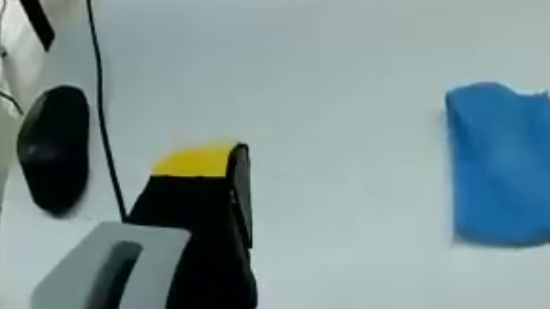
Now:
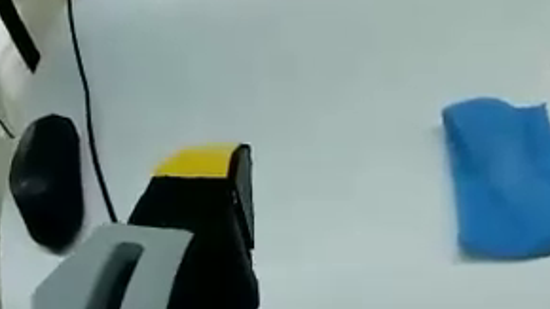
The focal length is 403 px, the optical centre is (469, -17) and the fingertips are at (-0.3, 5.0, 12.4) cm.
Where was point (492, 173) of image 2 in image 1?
[492, 159]
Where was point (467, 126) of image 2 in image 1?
[468, 110]
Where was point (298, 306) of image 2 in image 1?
[295, 291]
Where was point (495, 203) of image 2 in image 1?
[495, 190]
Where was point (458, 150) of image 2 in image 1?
[458, 135]
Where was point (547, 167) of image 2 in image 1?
[547, 155]
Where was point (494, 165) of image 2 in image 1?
[494, 151]
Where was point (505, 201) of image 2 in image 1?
[504, 188]
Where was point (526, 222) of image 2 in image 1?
[524, 210]
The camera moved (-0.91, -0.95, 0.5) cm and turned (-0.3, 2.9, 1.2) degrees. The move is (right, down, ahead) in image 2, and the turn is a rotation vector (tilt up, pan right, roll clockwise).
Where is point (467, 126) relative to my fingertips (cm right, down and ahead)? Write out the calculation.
Match in image 1: (468, 110)
Lens distortion: small
With the camera's turn undone = (468, 110) rotated by (0.3, -2.9, -1.2) degrees = (450, 108)
Shift in y = 108 - 126 = -18 px
Pixels from centre = 108 - (-17) = 125 px
Depth = (focal length * move down - pixels from centre * move ahead) / shift = (403 * (-0.95) - 125 * 0.5) / (-18) = (-382.85 - 62.5) / (-18) = -445.35 / (-18) = 24.7 cm
Right of the camera ≈ -0.1 cm
Down from the camera ≈ 9.2 cm
Offset = (right, down, depth) - fingertips = (-0.1, 9.2, 24.7) - (-0.3, 5.0, 12.4) = (0.2, 4.2, 12.3) cm
Is that point where the fingertips would close? no
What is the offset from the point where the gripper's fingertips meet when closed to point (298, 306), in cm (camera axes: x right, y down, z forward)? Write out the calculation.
Match in image 1: (295, 291)
Lens distortion: too large to triangulate
Estimated depth ≈ 14.8 cm
Right of the camera ≈ -9.1 cm
Down from the camera ≈ 17.3 cm
Offset = (right, down, depth) - fingertips = (-9.1, 17.3, 14.8) - (-0.3, 5.0, 12.4) = (-8.8, 12.3, 2.4) cm
Is that point where the fingertips would close? no
